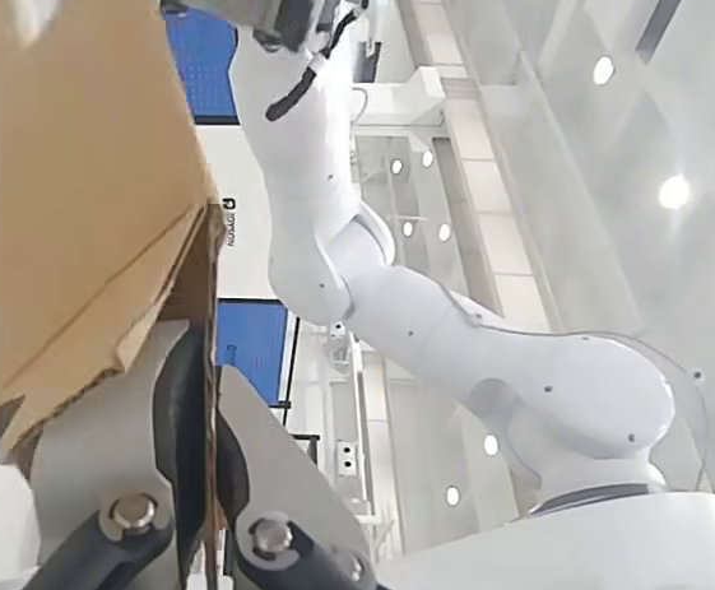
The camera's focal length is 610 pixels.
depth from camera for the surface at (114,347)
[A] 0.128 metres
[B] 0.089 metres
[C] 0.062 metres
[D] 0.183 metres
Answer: [B] 0.089 metres
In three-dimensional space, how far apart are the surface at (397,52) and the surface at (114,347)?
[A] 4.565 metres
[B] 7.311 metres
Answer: [B] 7.311 metres
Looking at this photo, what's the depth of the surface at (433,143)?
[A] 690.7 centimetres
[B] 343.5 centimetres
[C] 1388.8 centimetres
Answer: [A] 690.7 centimetres
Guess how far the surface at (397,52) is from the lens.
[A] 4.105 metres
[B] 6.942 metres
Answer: [B] 6.942 metres
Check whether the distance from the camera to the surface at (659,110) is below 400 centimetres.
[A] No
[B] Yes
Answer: [A] No
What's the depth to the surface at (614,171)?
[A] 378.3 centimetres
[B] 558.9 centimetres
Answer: [B] 558.9 centimetres
